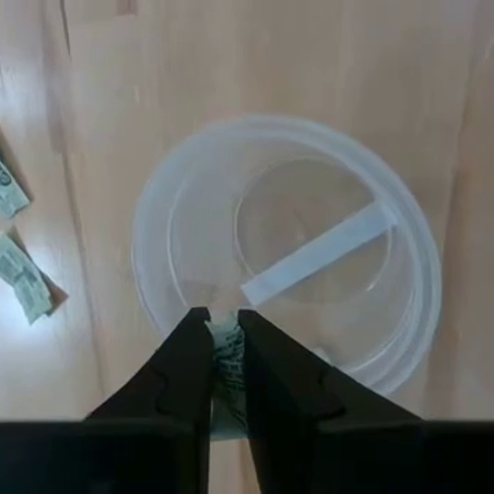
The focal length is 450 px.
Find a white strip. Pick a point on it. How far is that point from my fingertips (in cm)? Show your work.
Where the fingertips would meet: pixel (224, 328), depth ≈ 11.0 cm
White strip: pixel (310, 257), depth ≈ 20.2 cm
Forward = object depth − fingertip depth = 20.2 − 11.0 = 9.2 cm
Right of the fingertips ≈ 4.8 cm
Down from the fingertips ≈ -1.6 cm
Distance = √(forward² + right² + down²) = √(9.2² + 4.8² + (-1.6)²) = 10.5 cm
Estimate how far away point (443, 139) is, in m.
0.165
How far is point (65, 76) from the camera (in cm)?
23.9
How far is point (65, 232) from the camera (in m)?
0.276
